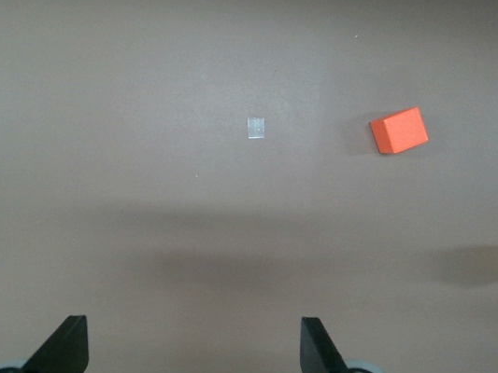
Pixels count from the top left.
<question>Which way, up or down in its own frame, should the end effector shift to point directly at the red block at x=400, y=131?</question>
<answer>up</answer>
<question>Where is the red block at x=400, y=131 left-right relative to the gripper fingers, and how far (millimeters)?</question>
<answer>256 millimeters to the right</answer>
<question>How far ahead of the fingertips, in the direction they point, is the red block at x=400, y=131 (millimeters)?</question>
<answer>334 millimeters</answer>
